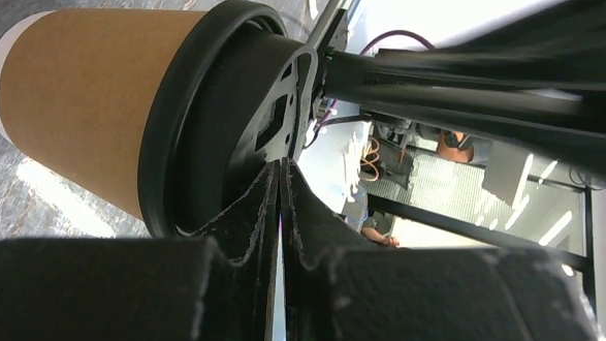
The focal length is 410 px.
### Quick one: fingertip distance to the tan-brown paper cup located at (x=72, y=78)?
Around 2.9 in, I'd say.

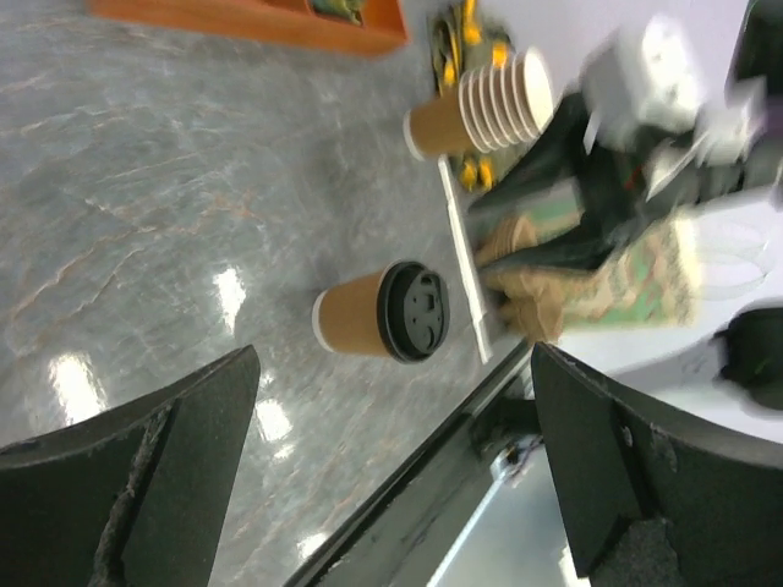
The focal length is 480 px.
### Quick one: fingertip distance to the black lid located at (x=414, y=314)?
Around 9.5 in, I'd say.

